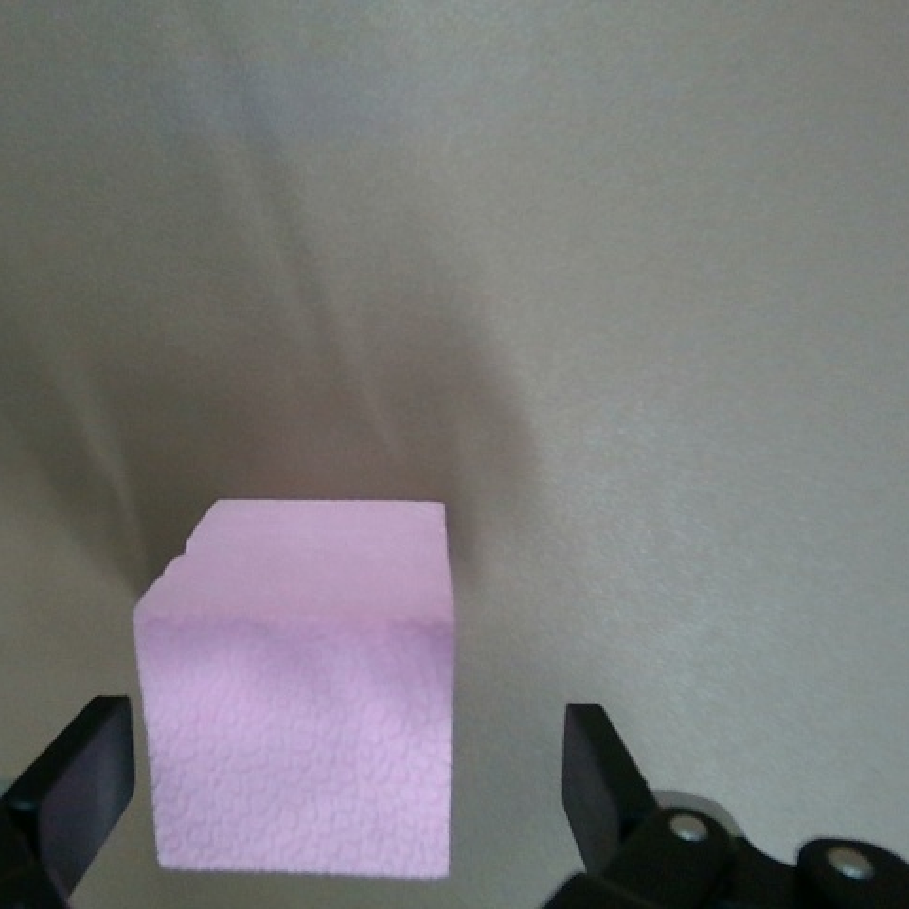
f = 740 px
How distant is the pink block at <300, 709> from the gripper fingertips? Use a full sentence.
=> The straight-line distance between the gripper tips and the pink block at <300, 709> is 3.8 centimetres.
